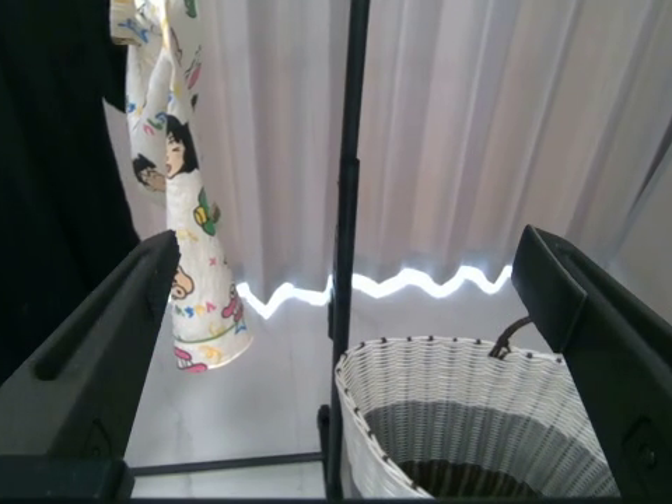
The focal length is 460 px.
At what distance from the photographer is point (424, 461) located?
882 millimetres

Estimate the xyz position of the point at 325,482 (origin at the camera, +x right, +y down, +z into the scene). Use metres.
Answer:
(-0.023, 0.502, 0.983)

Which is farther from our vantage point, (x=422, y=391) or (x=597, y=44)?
(x=597, y=44)

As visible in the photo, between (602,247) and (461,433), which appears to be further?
(602,247)

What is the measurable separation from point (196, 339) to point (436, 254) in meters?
1.154

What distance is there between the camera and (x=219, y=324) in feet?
1.503

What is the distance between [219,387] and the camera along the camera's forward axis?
1.177 meters

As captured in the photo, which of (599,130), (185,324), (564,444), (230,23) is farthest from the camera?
(599,130)

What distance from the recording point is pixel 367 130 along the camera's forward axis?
4.082 feet

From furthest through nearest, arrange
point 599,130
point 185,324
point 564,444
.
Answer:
point 599,130, point 564,444, point 185,324

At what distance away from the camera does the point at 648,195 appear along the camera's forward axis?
4.364 feet

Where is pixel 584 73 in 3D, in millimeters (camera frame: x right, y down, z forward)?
(657, -473, 1219)

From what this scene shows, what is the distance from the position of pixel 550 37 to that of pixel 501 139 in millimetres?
274

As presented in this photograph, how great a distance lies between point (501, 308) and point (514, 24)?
0.852 metres

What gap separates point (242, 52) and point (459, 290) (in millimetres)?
1017

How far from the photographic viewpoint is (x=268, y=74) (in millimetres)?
1127

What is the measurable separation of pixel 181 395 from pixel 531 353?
2.780 ft

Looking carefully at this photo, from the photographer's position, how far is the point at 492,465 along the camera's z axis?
0.870m

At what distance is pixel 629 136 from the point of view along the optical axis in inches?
52.86

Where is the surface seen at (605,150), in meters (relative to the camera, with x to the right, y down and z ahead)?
(0.792, -0.299, 1.360)

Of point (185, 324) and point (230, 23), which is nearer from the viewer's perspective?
point (185, 324)

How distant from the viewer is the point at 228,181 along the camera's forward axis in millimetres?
1282

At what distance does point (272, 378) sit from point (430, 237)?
0.667 meters
